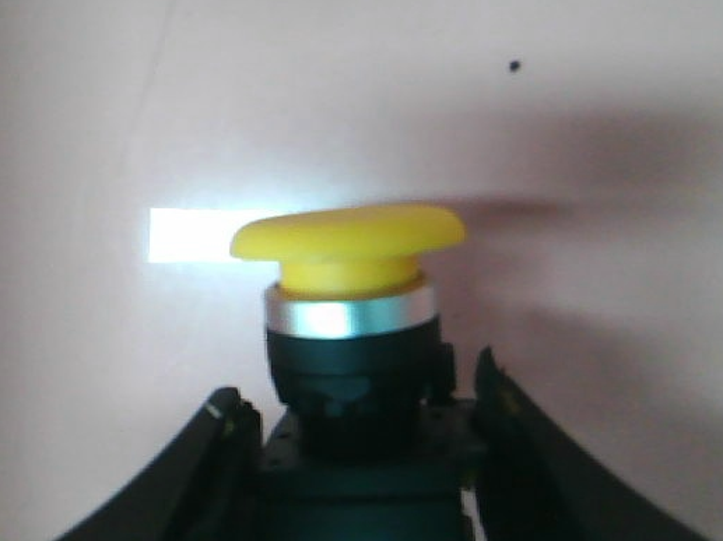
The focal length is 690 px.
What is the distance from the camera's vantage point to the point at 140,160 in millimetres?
166

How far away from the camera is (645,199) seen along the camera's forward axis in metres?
0.156

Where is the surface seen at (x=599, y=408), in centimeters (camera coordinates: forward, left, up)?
(16.2, -5.5, -3.2)

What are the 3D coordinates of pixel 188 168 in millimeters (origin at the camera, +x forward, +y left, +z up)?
(165, 42, 25)

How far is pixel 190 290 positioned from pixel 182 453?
85mm

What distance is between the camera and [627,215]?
0.513ft

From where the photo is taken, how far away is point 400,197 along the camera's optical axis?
0.161 meters

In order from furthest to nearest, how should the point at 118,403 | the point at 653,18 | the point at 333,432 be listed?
the point at 118,403
the point at 653,18
the point at 333,432

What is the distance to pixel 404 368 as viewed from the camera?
0.099m

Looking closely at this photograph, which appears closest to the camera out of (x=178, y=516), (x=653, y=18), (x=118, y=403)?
(x=178, y=516)

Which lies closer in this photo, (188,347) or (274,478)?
(274,478)

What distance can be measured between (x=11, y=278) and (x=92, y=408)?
38 mm

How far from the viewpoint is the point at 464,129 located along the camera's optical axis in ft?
0.518

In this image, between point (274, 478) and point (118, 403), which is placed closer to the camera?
point (274, 478)

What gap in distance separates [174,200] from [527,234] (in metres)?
0.084

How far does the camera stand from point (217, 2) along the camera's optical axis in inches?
6.30

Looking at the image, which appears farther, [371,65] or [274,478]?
[371,65]

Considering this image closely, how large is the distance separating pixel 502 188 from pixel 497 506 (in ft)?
0.309

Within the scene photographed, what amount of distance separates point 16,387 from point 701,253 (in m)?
0.167

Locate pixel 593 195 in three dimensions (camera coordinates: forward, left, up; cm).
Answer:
(15.7, -5.2, 1.7)

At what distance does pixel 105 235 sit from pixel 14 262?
0.025 metres

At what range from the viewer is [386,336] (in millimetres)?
98

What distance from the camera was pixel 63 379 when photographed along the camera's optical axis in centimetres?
17.4
